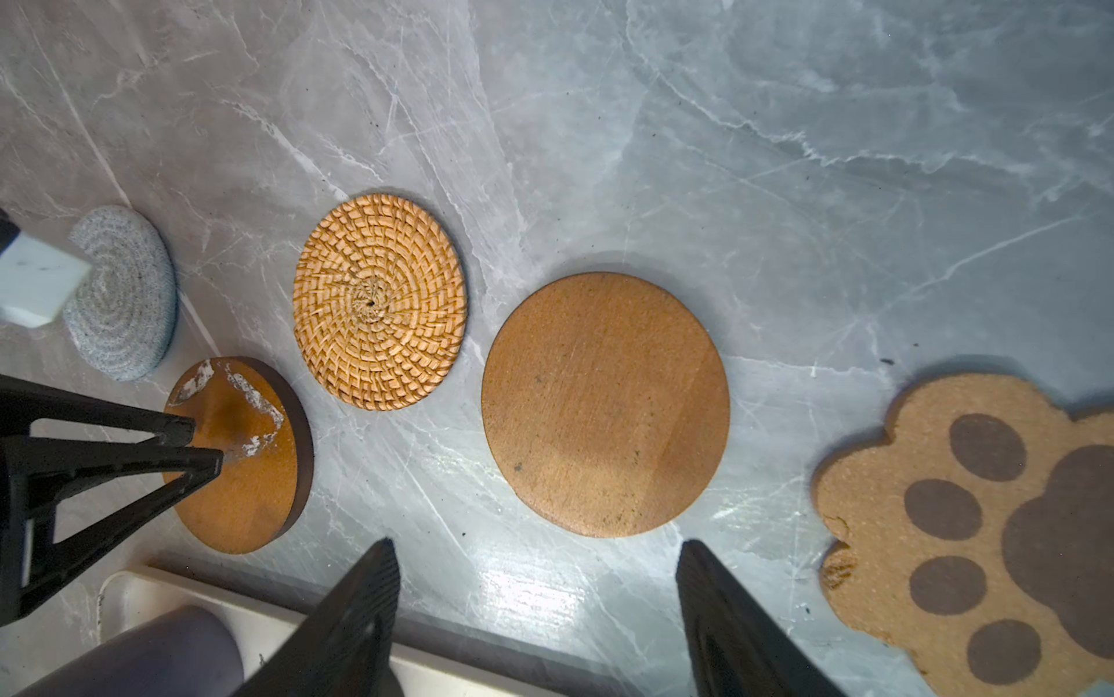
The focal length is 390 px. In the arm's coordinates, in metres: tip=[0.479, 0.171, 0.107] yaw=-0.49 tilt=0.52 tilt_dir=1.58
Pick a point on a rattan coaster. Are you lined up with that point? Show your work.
Rattan coaster: pixel (380, 301)
Spot straight below the gripper: (596, 460)
Error right in the image: about -0.115 m
Error up in the image: about 0.068 m
Image right, in the arm's axes = (cos(yaw), sin(yaw)) = (cos(-0.49), sin(-0.49)) = (0.882, -0.471)
Image up, in the arm's axes = (-sin(yaw), cos(yaw)) = (0.471, 0.882)
Move = error right * image right + error up * image up = -0.115 * (0.882, -0.471) + 0.068 * (0.471, 0.882) = (-0.069, 0.114) m
Goal = tip + move = (0.479, 0.171) + (-0.069, 0.114) = (0.410, 0.285) m
Length of the move = sqrt((-0.069)^2 + 0.114^2) = 0.133 m
Lined up (within 0.02 m)? 0.133 >= 0.02, so no
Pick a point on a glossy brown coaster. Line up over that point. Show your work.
Glossy brown coaster: pixel (605, 400)
Spot straight below the gripper: (596, 460)
Error right in the image: about 0.004 m
Error up in the image: about 0.025 m
Image right, in the arm's axes = (cos(yaw), sin(yaw)) = (cos(-0.49), sin(-0.49)) = (0.882, -0.471)
Image up, in the arm's axes = (-sin(yaw), cos(yaw)) = (0.471, 0.882)
Move = error right * image right + error up * image up = 0.004 * (0.882, -0.471) + 0.025 * (0.471, 0.882) = (0.015, 0.020) m
Goal = tip + move = (0.479, 0.171) + (0.015, 0.020) = (0.494, 0.191) m
Length of the move = sqrt(0.015^2 + 0.020^2) = 0.025 m
Lined up to begin with (within 0.02 m)? 0.025 >= 0.02, so no
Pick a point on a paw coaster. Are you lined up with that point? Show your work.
Paw coaster: pixel (969, 514)
Spot straight below the gripper: (596, 460)
Error right in the image: about 0.137 m
Error up in the image: about -0.010 m
Image right, in the arm's axes = (cos(yaw), sin(yaw)) = (cos(-0.49), sin(-0.49)) = (0.882, -0.471)
Image up, in the arm's axes = (-sin(yaw), cos(yaw)) = (0.471, 0.882)
Move = error right * image right + error up * image up = 0.137 * (0.882, -0.471) + (-0.010) * (0.471, 0.882) = (0.116, -0.073) m
Goal = tip + move = (0.479, 0.171) + (0.116, -0.073) = (0.595, 0.098) m
Length of the move = sqrt(0.116^2 + (-0.073)^2) = 0.137 m
Lined up (within 0.02 m)? 0.137 >= 0.02, so no
